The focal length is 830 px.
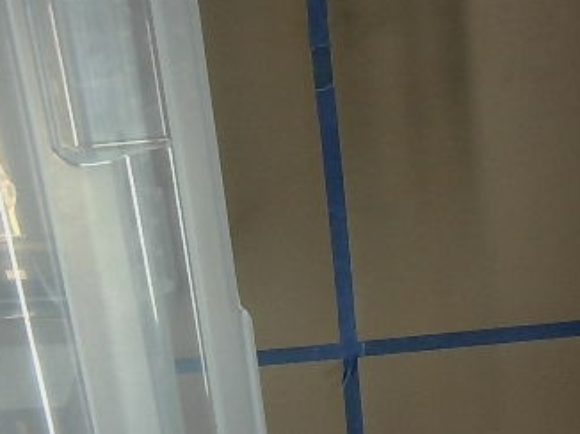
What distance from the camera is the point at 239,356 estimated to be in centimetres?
29.7

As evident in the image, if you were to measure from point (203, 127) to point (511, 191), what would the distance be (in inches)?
9.28

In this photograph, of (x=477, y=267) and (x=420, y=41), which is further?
(x=477, y=267)

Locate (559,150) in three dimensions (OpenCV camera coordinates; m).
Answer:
(0.147, -0.036, 0.448)

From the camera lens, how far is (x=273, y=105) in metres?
0.44

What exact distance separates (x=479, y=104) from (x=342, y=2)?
0.300ft

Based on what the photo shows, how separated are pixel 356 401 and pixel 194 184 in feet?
0.85

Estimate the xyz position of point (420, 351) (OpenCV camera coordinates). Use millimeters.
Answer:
(77, 79, 488)

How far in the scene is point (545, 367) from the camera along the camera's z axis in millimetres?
490

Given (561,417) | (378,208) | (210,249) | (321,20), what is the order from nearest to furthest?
(210,249) < (321,20) < (378,208) < (561,417)

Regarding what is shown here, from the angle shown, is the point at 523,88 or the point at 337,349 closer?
the point at 523,88

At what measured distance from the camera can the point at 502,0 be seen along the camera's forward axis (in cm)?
42.3

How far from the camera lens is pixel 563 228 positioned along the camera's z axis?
1.516 feet

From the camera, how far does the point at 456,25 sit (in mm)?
427

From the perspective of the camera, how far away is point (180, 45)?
268 mm

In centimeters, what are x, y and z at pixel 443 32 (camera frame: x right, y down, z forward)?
(8.0, -9.6, 42.9)

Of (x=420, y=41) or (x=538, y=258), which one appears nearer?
(x=420, y=41)

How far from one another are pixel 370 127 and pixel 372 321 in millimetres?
115

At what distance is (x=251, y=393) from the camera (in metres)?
0.30

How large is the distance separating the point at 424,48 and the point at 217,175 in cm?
19.3

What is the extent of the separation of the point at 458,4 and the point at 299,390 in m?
0.24

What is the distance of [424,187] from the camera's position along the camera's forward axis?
1.496 feet

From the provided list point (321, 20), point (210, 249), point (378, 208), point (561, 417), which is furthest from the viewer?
point (561, 417)
